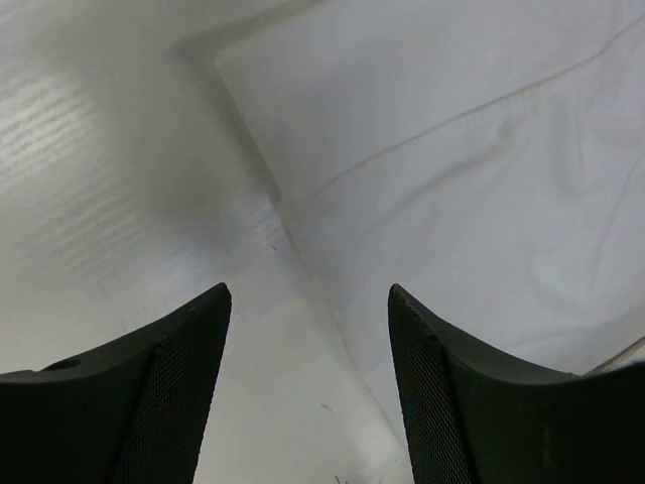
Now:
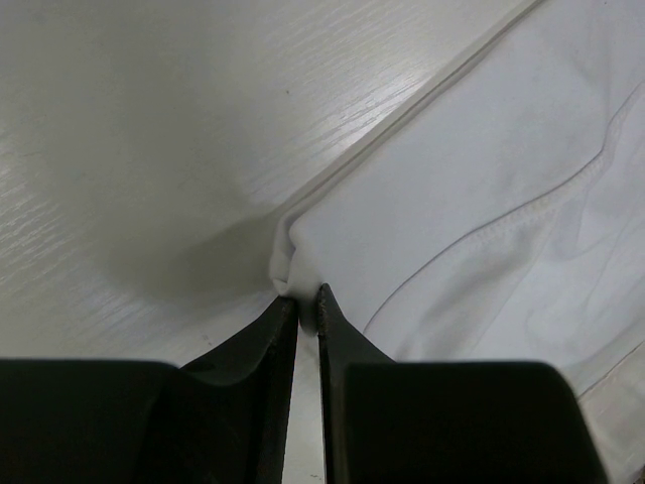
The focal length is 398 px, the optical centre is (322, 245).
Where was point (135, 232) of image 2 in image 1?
[168, 147]
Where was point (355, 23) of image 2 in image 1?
out of view
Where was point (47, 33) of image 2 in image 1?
out of view
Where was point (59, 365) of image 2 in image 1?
on the gripper
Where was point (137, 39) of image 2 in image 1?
out of view
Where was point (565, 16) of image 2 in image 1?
out of view
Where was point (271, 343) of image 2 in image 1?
on the gripper
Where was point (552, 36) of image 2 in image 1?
out of view
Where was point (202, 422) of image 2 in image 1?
on the gripper
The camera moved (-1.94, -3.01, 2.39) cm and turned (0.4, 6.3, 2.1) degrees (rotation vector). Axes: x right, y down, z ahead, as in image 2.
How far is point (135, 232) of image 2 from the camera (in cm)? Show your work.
Match in image 1: (168, 147)
Lens distortion: small
Without the rotation = (168, 147) rotated by (-0.4, -6.3, -2.1) degrees = (112, 152)
Shift in y = 152 - 232 = -80 px
Pixels from centre = 152 - 245 = -93 px
Depth = (focal length × move down - pixels from centre × move ahead) / shift = (398 × (-3.01) - (-93) × 2.39) / (-80) = (-1197.98 - (-222.27)) / (-80) = -975.71 / (-80) = 12.2 cm
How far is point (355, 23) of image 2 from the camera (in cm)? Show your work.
Match in image 1: out of view, so can't triangulate
Estimated depth ≈ 11.9 cm
